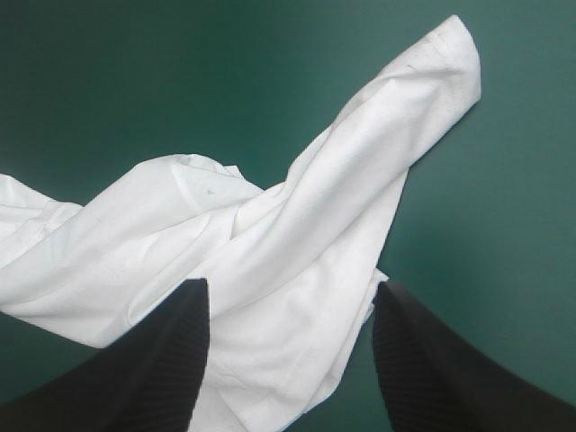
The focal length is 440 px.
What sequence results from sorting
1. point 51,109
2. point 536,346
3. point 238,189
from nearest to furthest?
1. point 536,346
2. point 238,189
3. point 51,109

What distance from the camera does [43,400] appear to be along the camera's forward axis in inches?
2.59

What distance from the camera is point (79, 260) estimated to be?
1.229ft

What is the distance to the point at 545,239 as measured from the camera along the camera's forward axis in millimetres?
280

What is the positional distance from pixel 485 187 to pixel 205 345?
237 mm

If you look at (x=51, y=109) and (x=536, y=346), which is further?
(x=51, y=109)

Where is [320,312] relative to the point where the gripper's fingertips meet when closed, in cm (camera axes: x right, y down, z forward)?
(2.2, 5.0, 18.9)

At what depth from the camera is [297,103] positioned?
33.5 cm

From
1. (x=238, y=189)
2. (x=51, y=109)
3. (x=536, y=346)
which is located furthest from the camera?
(x=51, y=109)

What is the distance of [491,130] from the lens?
295 mm

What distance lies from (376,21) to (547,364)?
25.3 cm

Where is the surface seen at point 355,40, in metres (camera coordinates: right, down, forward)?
(0.050, -0.113, 0.326)

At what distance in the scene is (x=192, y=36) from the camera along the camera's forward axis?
0.367 meters

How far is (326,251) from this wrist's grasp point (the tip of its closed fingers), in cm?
18.9

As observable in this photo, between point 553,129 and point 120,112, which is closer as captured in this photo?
point 553,129

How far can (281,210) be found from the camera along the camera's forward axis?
1.028 feet

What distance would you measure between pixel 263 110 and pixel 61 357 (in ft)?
0.873

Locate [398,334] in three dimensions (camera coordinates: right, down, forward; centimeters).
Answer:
(2.5, 3.1, 9.9)

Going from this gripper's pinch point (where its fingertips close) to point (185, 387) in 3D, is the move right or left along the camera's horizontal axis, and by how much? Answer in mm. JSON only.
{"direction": "left", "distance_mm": 24}

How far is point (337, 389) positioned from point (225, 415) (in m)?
0.086

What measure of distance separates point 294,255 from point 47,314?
22.5cm

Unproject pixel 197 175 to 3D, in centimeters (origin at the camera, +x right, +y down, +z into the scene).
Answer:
(-6.9, -1.6, 34.3)

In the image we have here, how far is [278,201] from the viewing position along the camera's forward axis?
0.324 meters

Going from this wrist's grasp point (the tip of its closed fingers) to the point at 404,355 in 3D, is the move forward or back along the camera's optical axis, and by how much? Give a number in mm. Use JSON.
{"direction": "back", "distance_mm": 27}

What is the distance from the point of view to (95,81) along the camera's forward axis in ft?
1.282

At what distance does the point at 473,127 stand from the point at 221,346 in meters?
0.236

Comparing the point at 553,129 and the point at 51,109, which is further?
the point at 51,109
